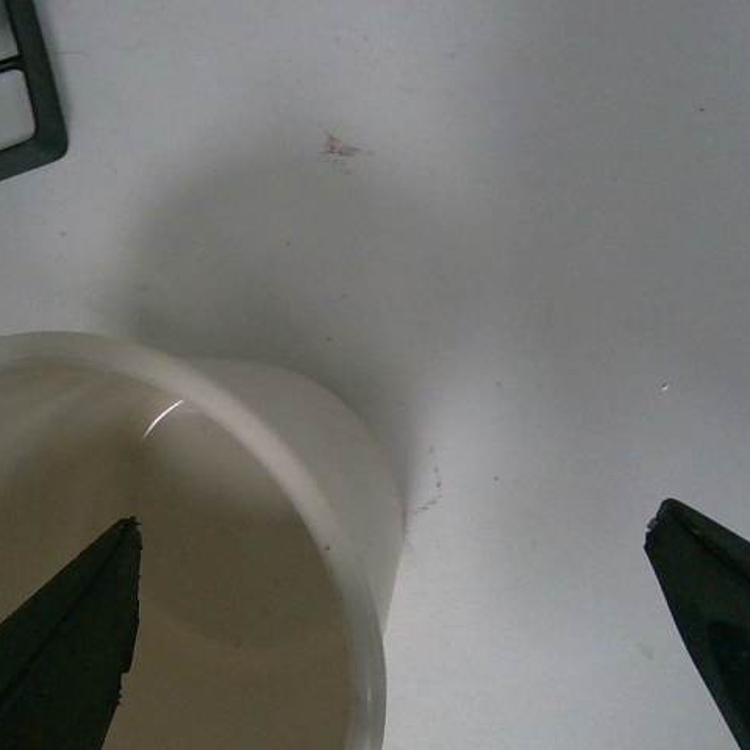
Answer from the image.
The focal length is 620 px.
Test item: indicate whether the cup seen at (288, 453) is located left or right of the gripper. Reply in plain English. Left, I think.
How far above or below the gripper's pointing line is the cup seen at (288, 453) in the wrist camera image? A rough figure will do. Reply in plain English. 21 millimeters up in the wrist view.
